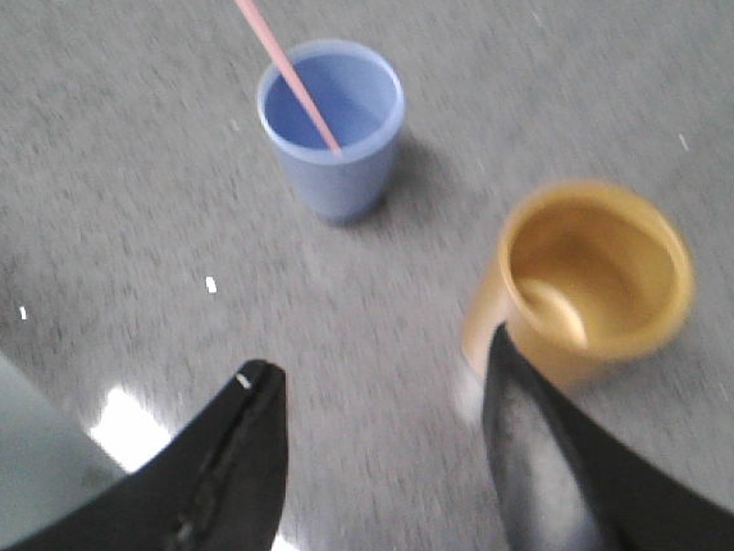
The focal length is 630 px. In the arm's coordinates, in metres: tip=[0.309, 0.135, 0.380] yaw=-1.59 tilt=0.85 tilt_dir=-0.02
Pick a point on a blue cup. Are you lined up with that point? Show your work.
Blue cup: at (354, 86)
Going straight down, the gripper lands at: (384, 513)
Gap right in the picture ≈ -0.013 m
Gap up in the picture ≈ 0.226 m
Picture right, in the arm's axes = (cos(yaw), sin(yaw)) = (cos(-1.59), sin(-1.59)) = (-0.019, -1.000)
Picture up, in the arm's axes = (-sin(yaw), cos(yaw)) = (1.000, -0.019)
Move = gap right · picture right + gap up · picture up = -0.013 · (-0.019, -1.000) + 0.226 · (1.000, -0.019) = (0.226, 0.009) m
New position = tip + move = (0.309, 0.135) + (0.226, 0.009) = (0.535, 0.144) m
Length of the move = √(0.226² + 0.009²) = 0.226 m
Lined up (within 0.02 m)? 0.226 ≥ 0.02, so no
